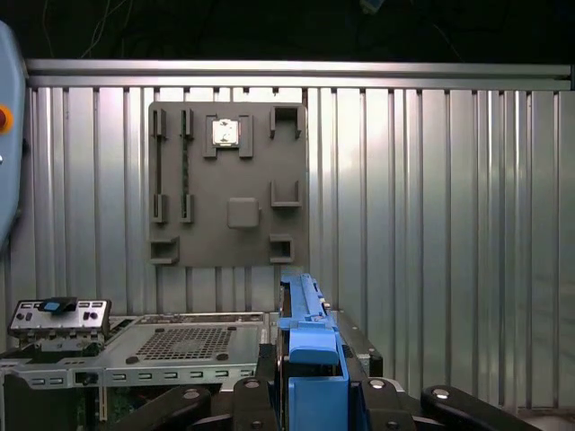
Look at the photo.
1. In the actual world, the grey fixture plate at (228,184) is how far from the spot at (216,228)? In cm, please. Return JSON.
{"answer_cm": 6.0}
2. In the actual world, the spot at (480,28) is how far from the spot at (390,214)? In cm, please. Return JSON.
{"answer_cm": 124.3}
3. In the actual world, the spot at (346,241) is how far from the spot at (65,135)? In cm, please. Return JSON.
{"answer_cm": 40.2}
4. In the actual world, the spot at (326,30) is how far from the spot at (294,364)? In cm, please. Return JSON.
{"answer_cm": 139.6}
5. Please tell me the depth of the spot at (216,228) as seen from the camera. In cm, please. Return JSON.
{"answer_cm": 46.8}
